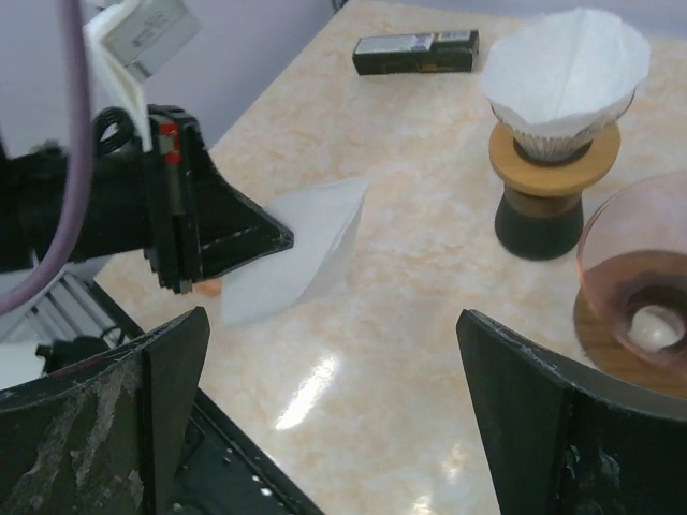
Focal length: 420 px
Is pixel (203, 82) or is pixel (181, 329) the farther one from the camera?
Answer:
pixel (203, 82)
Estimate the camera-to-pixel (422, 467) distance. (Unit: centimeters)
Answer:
39.2 centimetres
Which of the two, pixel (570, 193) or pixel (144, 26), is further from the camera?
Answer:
pixel (570, 193)
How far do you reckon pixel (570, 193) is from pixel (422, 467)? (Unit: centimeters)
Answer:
27.6 centimetres
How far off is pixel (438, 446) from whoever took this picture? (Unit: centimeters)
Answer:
39.6 centimetres
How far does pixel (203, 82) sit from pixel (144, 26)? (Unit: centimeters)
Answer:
59.3 centimetres
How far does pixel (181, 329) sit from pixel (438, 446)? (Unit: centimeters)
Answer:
34.3 centimetres
